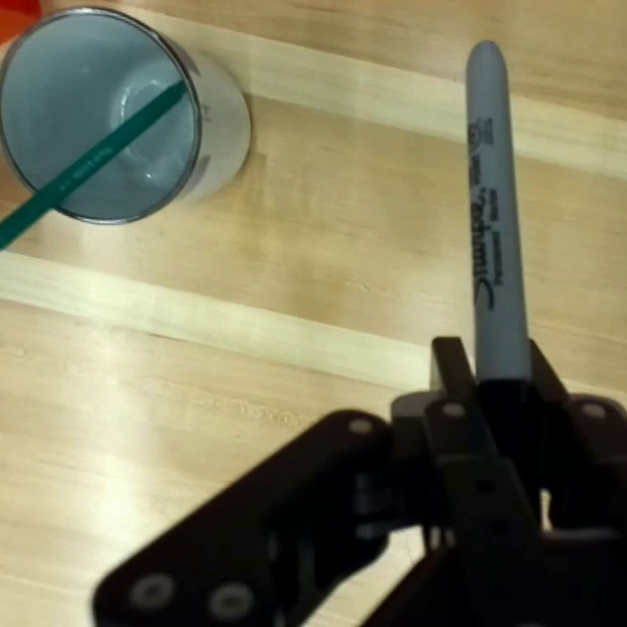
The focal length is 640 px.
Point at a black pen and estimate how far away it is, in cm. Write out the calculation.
Pixel: (496, 209)
Opposite edges: (470, 212), (517, 211)
Apparent size = sqrt((517 - 470)^2 + (212 - 211)^2) = 47 px
Actual size: about 1.2 cm
Distance = focal length * actual size / apparent size = 640 * 1.2 / 47 = 16.3 cm
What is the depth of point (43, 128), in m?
0.245
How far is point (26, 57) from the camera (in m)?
0.224
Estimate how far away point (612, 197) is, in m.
0.317
